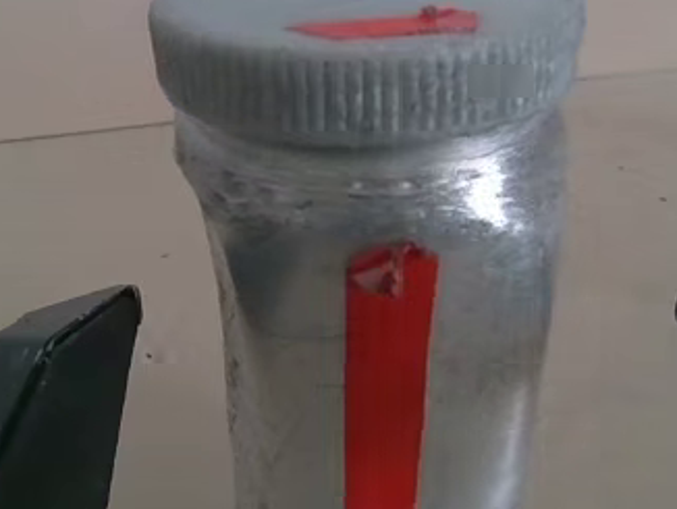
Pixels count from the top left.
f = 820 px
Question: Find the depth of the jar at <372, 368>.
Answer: around 9.6 cm

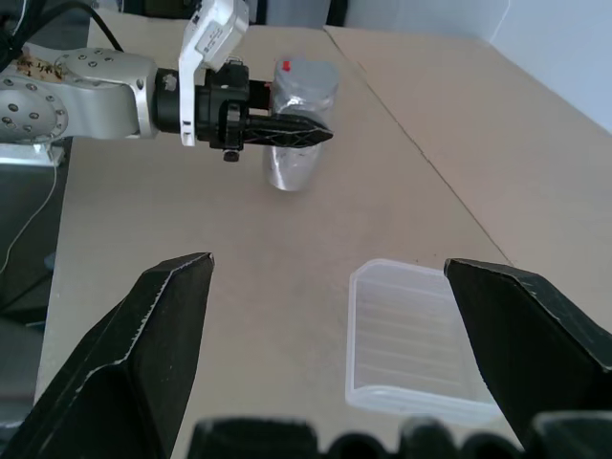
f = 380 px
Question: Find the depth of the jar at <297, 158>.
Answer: around 33.1 cm

